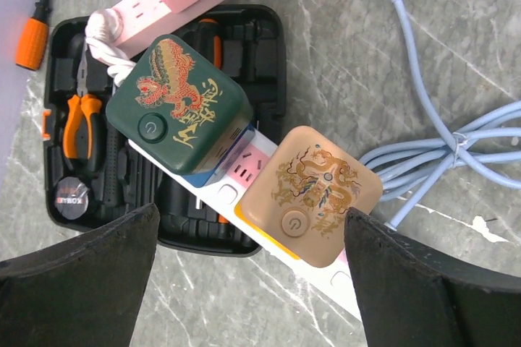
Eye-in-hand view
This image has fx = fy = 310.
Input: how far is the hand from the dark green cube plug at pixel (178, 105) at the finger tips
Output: 6.3 cm
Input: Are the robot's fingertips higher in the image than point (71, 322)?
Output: yes
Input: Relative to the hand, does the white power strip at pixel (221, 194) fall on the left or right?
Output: left
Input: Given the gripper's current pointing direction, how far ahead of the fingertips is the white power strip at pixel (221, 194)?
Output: 7.9 cm
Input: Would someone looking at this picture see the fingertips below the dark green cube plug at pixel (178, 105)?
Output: yes
